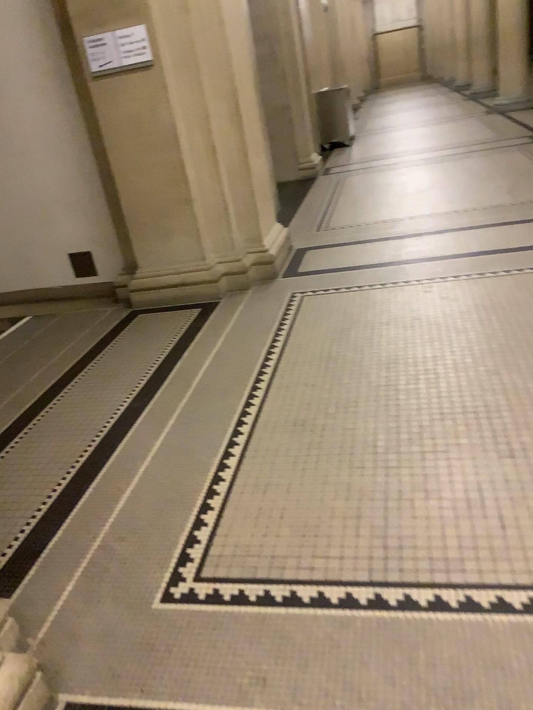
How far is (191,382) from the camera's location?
10.2ft

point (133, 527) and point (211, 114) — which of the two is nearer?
point (133, 527)

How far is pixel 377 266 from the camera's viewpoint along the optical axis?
4.32m

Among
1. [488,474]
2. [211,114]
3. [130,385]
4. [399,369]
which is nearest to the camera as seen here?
[488,474]

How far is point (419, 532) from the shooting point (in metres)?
1.86

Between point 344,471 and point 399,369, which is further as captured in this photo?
point 399,369

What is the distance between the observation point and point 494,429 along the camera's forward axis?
7.43 ft

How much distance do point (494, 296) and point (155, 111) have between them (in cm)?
247

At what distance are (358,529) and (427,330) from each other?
1566mm

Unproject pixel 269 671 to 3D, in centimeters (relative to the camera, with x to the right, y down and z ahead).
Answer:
(1, 83, 151)

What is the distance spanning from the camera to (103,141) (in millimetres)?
4145

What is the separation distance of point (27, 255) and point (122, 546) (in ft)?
11.5

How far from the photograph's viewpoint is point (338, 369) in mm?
2953

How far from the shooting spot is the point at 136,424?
2801 mm

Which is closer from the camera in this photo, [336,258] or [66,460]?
[66,460]

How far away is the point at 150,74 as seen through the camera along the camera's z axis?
12.5 ft

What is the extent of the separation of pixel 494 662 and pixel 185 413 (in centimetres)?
173

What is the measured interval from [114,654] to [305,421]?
48.2 inches

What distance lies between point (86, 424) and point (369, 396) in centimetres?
138

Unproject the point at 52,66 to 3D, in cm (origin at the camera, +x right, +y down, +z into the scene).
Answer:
(-150, -199, 416)

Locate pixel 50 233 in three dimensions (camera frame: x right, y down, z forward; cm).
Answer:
(-174, -93, 475)

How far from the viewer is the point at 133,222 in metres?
4.28

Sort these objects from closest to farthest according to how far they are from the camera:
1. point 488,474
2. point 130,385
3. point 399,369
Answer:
1. point 488,474
2. point 399,369
3. point 130,385
